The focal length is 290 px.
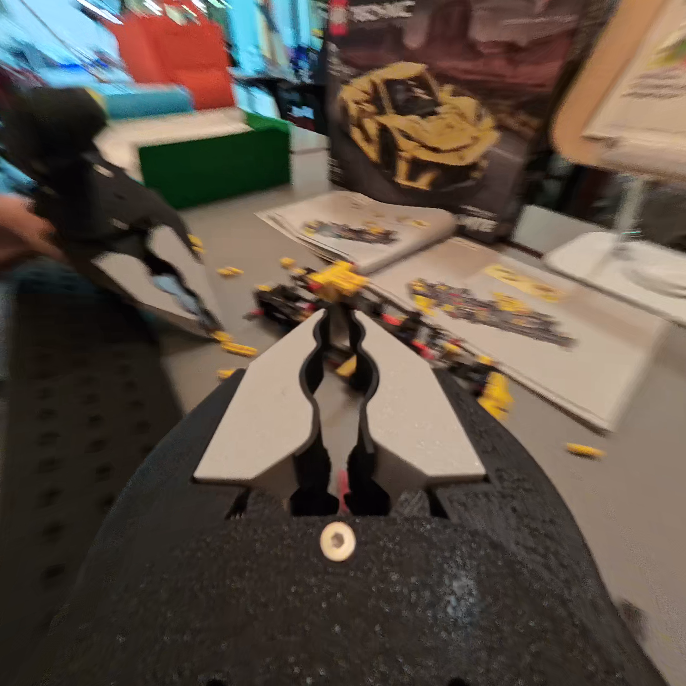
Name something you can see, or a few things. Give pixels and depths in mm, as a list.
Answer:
- open booklet (356,230): 438 mm

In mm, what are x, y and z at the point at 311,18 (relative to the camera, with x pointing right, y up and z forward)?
(-340, 3452, 3057)

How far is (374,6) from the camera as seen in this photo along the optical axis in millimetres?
395

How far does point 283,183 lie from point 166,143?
0.735 ft

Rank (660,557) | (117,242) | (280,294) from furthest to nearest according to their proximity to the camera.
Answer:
(280,294)
(117,242)
(660,557)

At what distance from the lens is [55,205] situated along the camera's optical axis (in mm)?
211

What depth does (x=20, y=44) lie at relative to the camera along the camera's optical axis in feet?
10.165

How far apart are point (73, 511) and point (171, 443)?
5.85 inches

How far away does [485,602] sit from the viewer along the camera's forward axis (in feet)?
0.140

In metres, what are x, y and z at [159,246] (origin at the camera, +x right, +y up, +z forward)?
(-0.159, 0.084, 0.249)

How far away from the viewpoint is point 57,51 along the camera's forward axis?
121.15 inches

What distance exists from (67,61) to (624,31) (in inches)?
189.67

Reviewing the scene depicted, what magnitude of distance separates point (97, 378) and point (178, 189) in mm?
402

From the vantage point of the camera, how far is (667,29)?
0.252 metres

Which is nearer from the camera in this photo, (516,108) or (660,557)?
(660,557)

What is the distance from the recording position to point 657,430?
0.212 metres

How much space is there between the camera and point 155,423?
7.81 inches

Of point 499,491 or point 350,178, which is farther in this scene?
point 350,178
